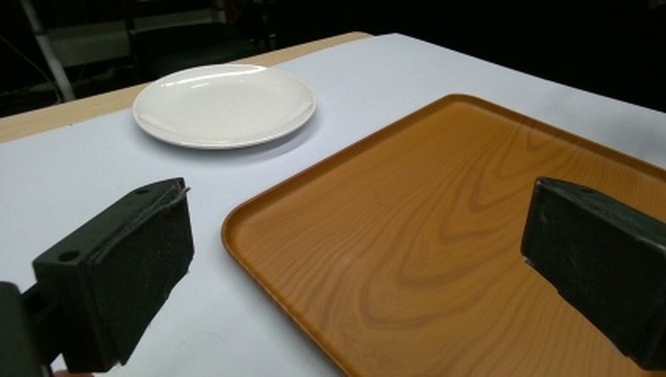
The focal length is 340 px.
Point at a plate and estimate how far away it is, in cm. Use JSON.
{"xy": [223, 102], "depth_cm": 40.3}
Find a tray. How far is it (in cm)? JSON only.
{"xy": [472, 181], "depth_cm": 32.4}
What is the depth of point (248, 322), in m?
0.204
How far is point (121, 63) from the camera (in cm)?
184.4
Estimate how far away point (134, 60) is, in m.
1.070
